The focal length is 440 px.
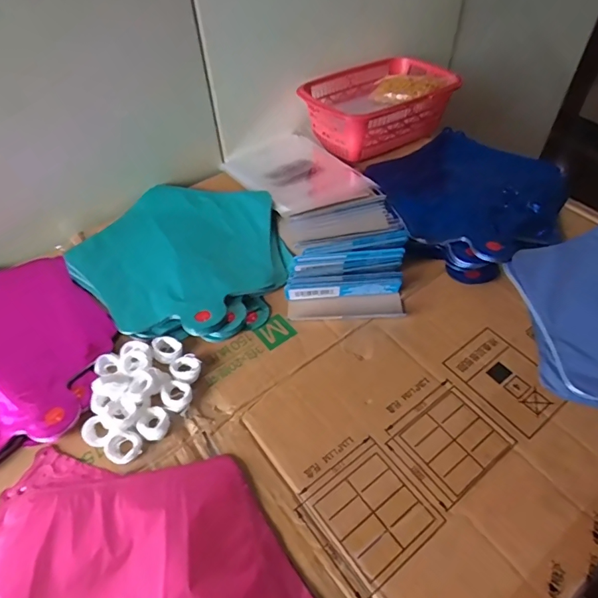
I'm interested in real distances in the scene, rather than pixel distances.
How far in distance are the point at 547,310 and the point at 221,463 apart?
337 millimetres

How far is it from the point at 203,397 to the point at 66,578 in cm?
15.5

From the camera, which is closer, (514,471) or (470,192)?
(514,471)

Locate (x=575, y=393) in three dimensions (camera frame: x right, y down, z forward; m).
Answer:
(0.237, 0.081, 0.381)

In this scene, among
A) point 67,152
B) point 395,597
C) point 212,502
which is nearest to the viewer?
point 395,597

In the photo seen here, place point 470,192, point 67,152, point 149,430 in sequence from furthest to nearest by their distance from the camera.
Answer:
point 67,152 > point 470,192 > point 149,430

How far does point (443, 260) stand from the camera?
485 millimetres

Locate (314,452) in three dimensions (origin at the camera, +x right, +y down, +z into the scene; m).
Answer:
(0.013, 0.122, 0.353)

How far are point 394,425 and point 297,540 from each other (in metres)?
0.117

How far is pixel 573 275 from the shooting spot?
46.6 cm

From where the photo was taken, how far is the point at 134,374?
39.6 centimetres

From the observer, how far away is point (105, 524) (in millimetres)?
316

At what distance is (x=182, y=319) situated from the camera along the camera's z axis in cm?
42.4

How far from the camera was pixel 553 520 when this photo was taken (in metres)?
0.322

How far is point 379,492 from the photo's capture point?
1.097ft

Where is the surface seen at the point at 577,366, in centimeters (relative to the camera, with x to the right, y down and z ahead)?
(24.9, 6.0, 39.8)

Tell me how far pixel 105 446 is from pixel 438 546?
0.861 feet

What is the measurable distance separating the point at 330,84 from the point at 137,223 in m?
0.369

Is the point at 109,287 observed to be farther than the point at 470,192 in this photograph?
No

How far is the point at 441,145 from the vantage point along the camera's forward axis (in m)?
0.652

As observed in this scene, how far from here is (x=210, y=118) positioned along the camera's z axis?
2.019 feet

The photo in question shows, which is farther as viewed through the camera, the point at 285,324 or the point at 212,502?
the point at 285,324

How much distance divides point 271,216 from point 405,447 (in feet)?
1.003
